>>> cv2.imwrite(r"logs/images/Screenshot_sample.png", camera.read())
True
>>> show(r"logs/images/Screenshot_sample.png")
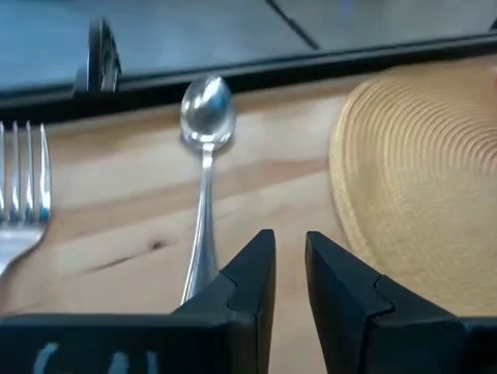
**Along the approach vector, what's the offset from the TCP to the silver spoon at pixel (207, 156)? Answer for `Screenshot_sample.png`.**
140 mm

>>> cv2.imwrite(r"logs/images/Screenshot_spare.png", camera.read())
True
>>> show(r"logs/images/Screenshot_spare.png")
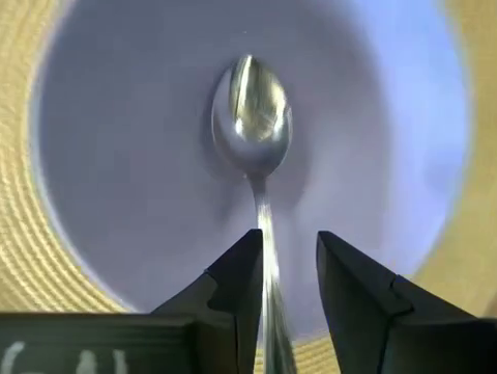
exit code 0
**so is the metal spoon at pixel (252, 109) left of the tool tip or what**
Yes

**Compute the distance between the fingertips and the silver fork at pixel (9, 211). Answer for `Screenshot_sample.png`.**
174 mm

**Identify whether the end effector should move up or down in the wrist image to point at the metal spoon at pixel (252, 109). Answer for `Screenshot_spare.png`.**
Up

